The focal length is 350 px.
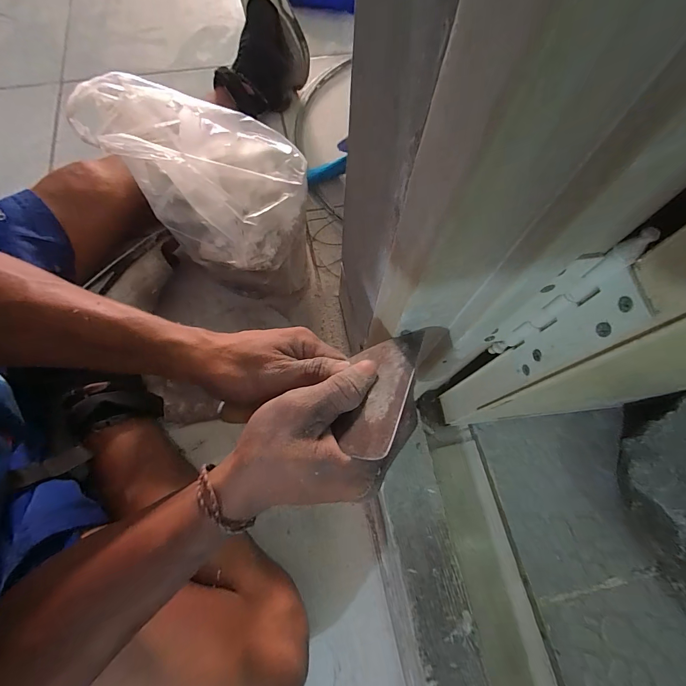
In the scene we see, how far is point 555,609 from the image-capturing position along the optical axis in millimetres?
400

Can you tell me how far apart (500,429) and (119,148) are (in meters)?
0.55

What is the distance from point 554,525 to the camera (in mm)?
433

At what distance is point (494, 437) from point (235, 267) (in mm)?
392

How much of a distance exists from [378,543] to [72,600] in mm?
291

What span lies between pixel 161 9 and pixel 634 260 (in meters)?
1.10

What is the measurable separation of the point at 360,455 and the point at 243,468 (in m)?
0.07

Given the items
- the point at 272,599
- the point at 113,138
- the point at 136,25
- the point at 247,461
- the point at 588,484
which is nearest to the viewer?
the point at 247,461

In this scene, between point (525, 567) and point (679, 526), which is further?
point (525, 567)

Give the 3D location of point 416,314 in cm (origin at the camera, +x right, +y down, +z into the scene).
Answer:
(4.4, -1.7, 20.8)

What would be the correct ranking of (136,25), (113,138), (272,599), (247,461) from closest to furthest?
(247,461)
(272,599)
(113,138)
(136,25)

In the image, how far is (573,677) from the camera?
1.234 feet

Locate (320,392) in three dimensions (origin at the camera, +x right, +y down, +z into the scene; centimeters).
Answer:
(-1.2, 2.8, 19.4)

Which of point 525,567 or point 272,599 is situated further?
point 525,567

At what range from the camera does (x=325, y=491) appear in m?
0.18

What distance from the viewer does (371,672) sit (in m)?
0.36

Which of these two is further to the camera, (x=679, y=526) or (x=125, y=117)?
(x=125, y=117)

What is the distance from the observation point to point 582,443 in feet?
1.51

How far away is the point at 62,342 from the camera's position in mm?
245

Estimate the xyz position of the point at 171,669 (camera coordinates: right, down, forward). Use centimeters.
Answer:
(-12.5, 23.7, 25.4)

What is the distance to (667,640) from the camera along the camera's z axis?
0.39 m

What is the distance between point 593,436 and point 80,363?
57.3 cm

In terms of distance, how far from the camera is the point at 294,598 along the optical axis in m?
0.33
